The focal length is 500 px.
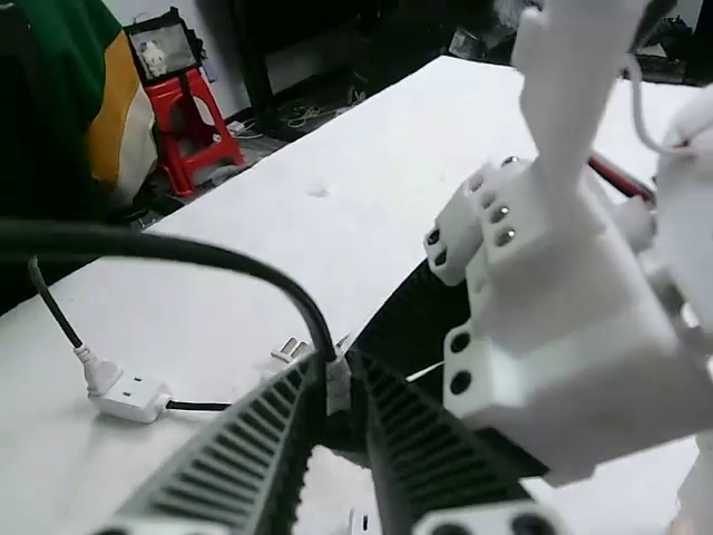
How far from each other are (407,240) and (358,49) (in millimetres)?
2035

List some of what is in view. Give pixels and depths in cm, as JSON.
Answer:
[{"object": "red stool", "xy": [191, 124], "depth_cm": 180.2}]

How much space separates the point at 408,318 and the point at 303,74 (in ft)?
7.623

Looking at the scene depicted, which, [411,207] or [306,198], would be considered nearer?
[411,207]

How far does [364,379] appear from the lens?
11.7cm

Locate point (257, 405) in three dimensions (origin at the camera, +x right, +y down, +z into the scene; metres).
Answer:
(-0.020, 0.028, 0.103)

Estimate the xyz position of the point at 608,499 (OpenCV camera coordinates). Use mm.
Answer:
(126, 116, 254)

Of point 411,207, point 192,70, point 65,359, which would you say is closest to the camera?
point 65,359

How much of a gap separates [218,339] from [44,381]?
0.138m

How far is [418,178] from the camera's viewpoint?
0.508 meters

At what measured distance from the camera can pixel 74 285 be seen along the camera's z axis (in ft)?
1.561

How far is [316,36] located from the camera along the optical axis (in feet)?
7.394

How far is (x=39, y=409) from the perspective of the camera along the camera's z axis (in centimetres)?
36.8

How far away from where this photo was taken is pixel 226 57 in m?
2.038

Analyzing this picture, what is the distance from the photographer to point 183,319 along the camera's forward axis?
1.355 feet

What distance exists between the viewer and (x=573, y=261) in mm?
111

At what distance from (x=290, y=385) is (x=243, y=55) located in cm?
217.6

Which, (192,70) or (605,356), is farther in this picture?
(192,70)
